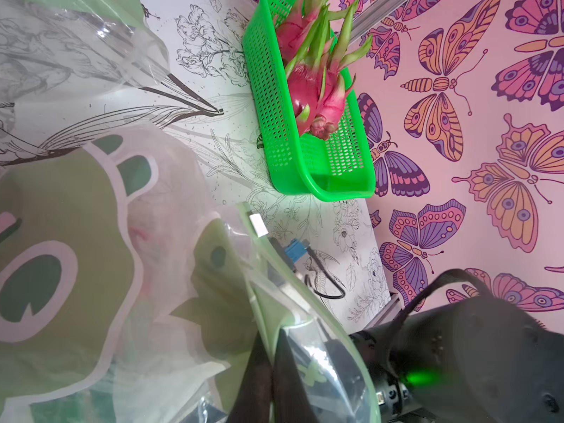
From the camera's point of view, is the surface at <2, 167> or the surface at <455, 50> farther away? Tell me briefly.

The surface at <455, 50> is further.

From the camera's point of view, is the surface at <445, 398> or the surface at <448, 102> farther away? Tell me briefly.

The surface at <448, 102> is further.

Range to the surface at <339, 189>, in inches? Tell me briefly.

Its depth is about 20.8 inches.

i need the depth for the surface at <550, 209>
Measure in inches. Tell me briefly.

Around 19.4 inches.

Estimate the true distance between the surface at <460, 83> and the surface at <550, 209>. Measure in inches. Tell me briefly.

I'd say 12.1 inches.

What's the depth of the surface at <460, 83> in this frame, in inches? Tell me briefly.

Its depth is about 22.2 inches.

